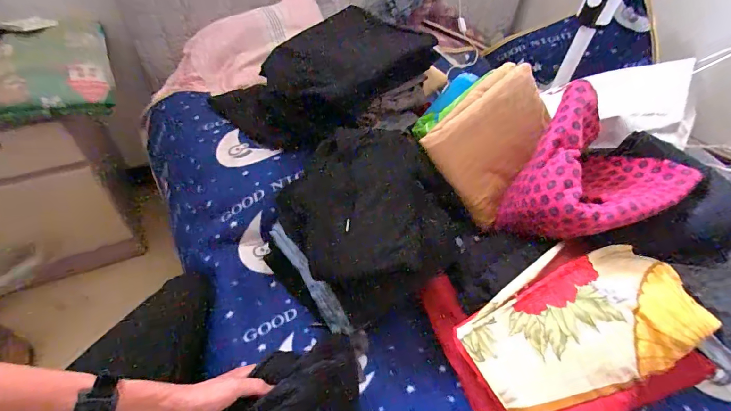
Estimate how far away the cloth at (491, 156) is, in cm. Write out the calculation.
Edges: (438, 170), (534, 79)
Actual size ≈ 26.8 cm
Size in the image = √((534 − 438)² + (170 − 79)²) = 132 px
Focal length ≈ 370 px
Distance from the camera = focal length × actual size / size in the image = 370 × 26.8 / 132 = 75.1 cm
